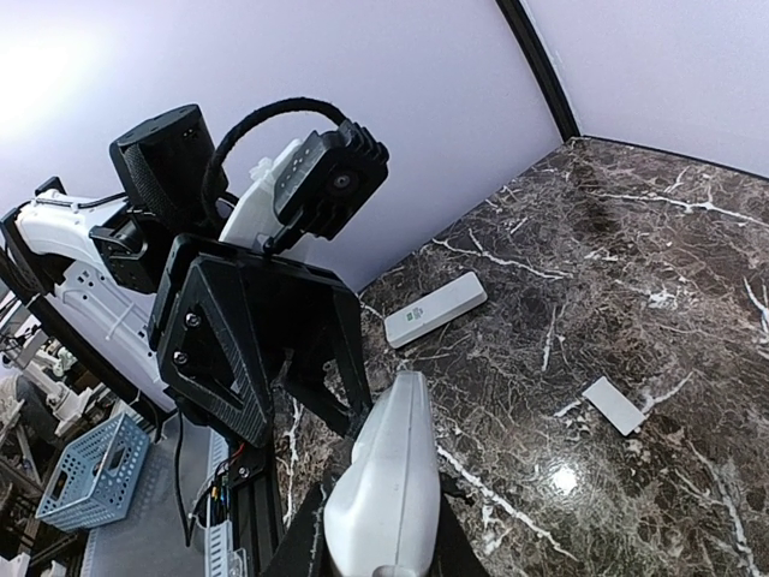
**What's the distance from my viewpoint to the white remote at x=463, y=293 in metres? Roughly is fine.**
roughly 0.51 metres

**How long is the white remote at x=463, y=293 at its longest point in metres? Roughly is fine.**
roughly 0.14 metres

